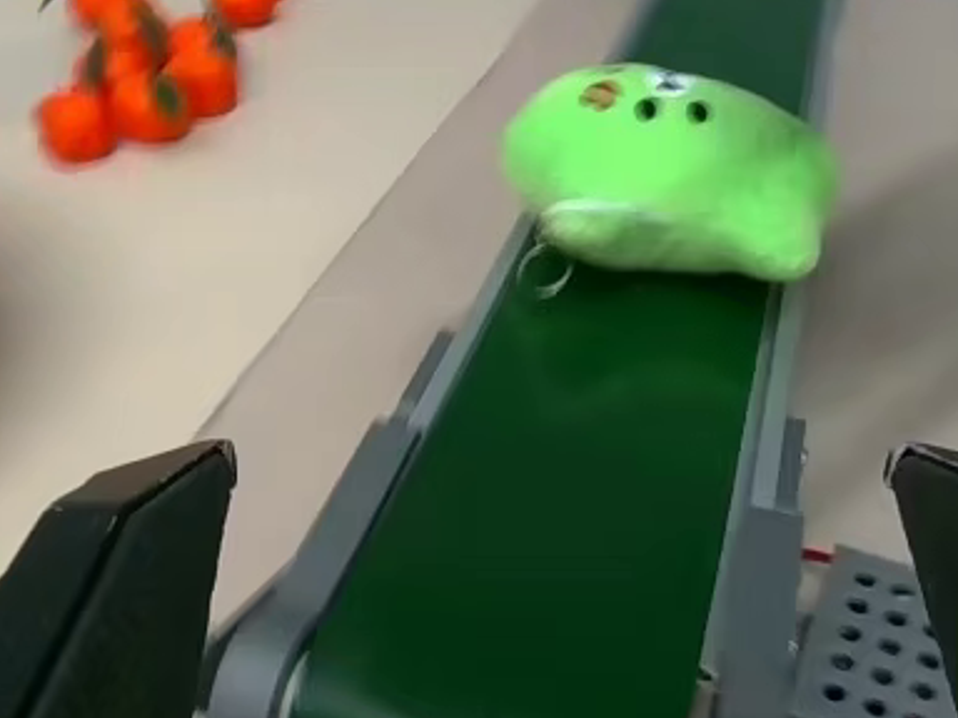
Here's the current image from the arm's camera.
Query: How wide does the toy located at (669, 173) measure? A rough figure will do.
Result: Around 2 inches.
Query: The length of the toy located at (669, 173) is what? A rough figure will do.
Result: Around 4 inches.
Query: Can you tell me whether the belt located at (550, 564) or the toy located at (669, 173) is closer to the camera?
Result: The belt.
